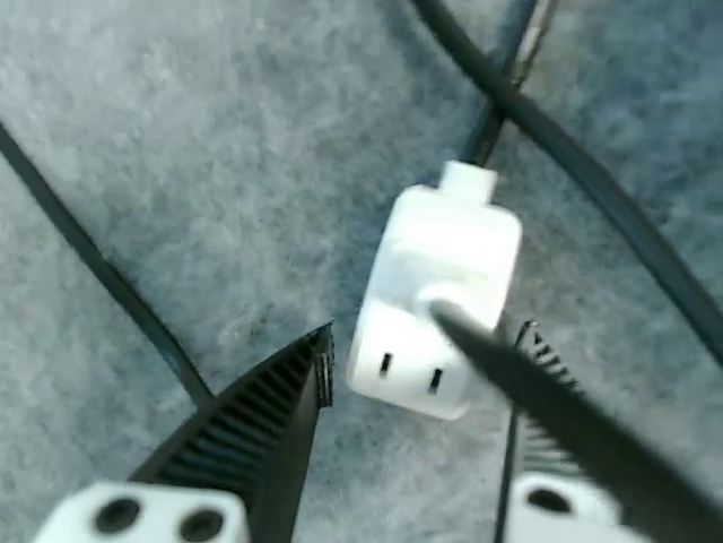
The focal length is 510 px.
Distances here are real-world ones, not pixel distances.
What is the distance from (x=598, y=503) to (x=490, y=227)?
6.1 cm

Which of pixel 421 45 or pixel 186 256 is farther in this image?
pixel 186 256

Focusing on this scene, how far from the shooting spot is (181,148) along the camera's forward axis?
0.588ft

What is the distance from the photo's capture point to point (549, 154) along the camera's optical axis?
126mm

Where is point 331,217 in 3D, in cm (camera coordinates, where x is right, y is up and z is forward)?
(-0.9, 1.6, 15.8)

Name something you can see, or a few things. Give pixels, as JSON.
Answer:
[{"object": "white outlet socket", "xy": [435, 284]}]

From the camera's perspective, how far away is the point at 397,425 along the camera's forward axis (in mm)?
169

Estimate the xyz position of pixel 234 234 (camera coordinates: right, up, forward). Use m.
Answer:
(-0.044, 0.012, 0.178)

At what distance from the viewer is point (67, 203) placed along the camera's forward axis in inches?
8.28

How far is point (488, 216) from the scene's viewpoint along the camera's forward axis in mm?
117

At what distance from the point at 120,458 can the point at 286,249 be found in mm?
149

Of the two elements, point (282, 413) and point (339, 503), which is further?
point (339, 503)

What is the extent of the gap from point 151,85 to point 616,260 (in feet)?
0.517

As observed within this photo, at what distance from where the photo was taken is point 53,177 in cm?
21.0

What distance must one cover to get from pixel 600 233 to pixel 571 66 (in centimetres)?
4.0

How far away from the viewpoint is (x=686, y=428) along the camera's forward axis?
0.130m

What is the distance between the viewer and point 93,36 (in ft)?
0.603
